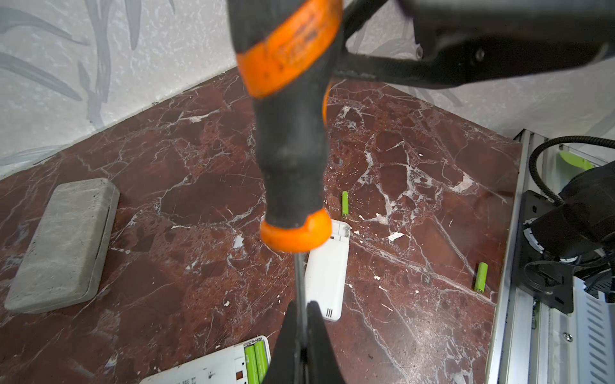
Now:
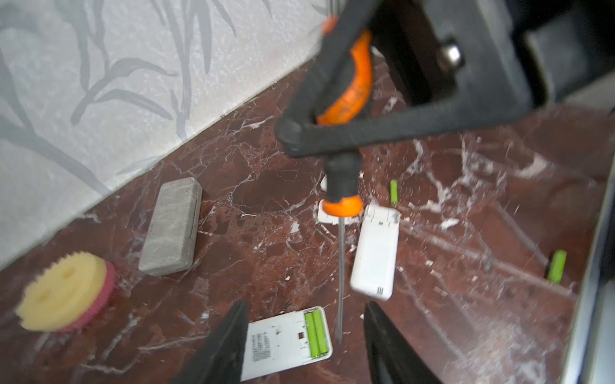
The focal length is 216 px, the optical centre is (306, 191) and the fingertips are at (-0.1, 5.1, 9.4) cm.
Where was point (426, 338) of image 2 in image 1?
[373, 360]
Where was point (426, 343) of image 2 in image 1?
[373, 364]
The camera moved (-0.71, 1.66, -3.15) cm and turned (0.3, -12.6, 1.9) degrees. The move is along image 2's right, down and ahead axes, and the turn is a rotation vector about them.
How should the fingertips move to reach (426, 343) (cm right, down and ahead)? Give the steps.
Same point in image 1: (373, 364)
Lens distortion: small
With the camera's turn undone = (373, 364) rotated by (-0.3, 12.6, -1.9) degrees = (437, 381)
Disparity in y = 381 - 343 = 38 px
Pixels from centre = 381 - 191 = 190 px
Depth = (focal length × move down - pixels from centre × move ahead) / disparity = (216 × 1.66 - 190 × (-3.15)) / 38 = (358.56 - (-598.5)) / 38 = 957.06 / 38 = 25.2 cm
Right of the camera ≈ 14.1 cm
Down from the camera ≈ 16.6 cm
From the fingertips = (right, down, depth) - fingertips = (14.1, 16.6, 25.2) - (-0.1, 5.1, 9.4) = (14.2, 11.5, 15.8) cm
Between the fingers? no
